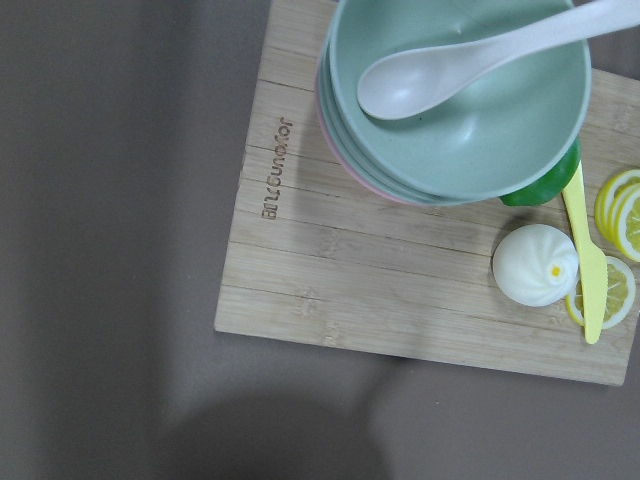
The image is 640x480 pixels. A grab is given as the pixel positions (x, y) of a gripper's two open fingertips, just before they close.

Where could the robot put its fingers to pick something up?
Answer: [[512, 315], [542, 209]]

